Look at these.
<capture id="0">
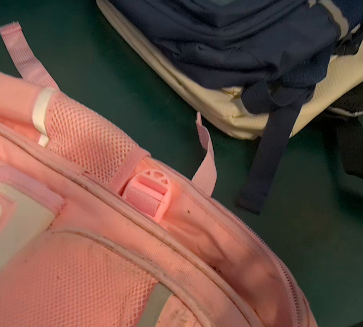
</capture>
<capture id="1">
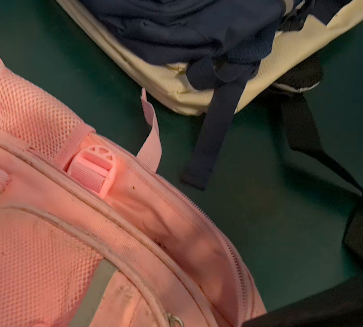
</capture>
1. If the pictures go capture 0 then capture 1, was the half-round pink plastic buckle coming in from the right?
Yes.
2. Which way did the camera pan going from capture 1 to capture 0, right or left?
Left.
